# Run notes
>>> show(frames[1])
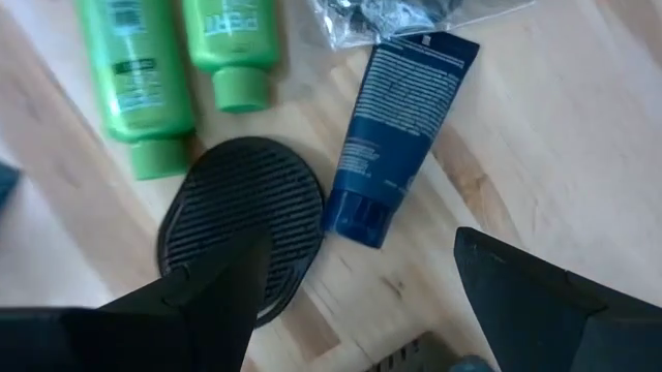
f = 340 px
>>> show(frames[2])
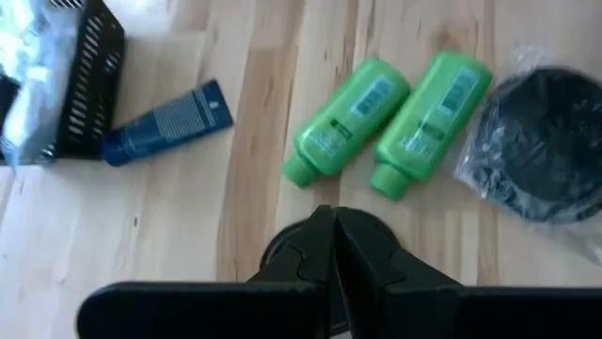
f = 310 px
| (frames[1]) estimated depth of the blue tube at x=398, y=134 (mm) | 144 |
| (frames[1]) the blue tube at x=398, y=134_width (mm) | 37 |
